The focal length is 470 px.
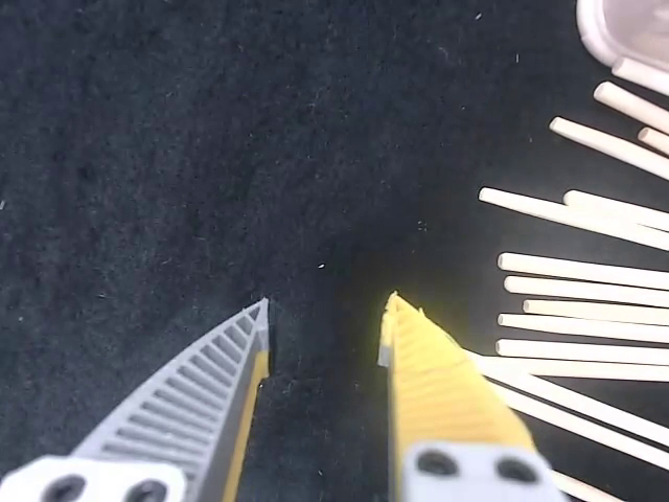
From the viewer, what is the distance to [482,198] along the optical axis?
152 mm

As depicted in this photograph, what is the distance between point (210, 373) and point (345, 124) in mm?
86

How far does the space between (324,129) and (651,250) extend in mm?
113

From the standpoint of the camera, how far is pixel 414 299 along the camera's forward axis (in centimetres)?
15.5

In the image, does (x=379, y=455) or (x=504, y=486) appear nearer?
(x=504, y=486)

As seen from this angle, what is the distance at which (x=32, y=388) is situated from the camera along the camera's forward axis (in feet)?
0.504

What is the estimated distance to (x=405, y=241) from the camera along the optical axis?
15.3 centimetres

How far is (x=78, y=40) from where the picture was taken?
14.3 cm

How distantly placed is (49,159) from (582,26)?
16.8 cm

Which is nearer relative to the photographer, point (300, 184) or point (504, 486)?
point (504, 486)

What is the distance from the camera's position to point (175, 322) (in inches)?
6.02

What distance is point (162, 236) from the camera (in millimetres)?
150

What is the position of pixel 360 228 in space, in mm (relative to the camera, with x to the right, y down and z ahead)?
(12, -5, 152)

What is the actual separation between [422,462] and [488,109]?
11.2cm

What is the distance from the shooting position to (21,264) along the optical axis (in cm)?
14.9

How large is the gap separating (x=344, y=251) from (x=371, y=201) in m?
0.018

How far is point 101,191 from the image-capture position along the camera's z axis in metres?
0.148

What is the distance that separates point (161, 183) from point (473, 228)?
0.100 m

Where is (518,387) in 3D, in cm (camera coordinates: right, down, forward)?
(6.6, 4.8, 16.0)

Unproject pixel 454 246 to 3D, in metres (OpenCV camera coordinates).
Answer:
(0.043, 0.001, 0.154)

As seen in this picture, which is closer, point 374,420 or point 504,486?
point 504,486
